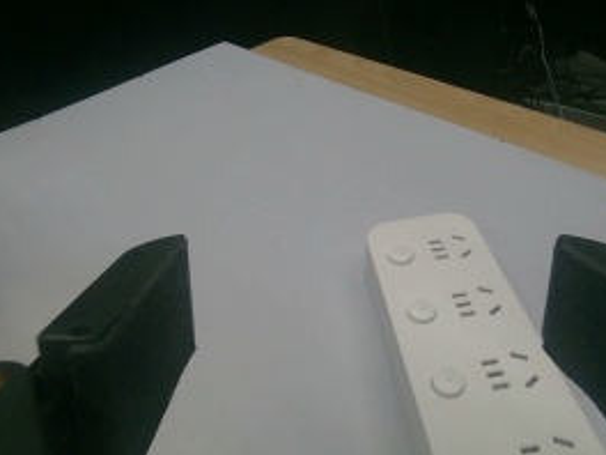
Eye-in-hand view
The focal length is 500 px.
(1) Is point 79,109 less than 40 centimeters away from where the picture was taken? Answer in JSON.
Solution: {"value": false}
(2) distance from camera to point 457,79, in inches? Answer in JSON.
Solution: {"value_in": 69.8}
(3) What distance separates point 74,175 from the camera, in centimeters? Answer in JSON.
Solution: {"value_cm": 43.8}
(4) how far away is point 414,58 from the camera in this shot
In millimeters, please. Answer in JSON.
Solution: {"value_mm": 1684}
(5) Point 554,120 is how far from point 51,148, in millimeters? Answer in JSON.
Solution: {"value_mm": 477}
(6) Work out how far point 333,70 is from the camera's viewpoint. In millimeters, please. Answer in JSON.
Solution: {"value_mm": 587}
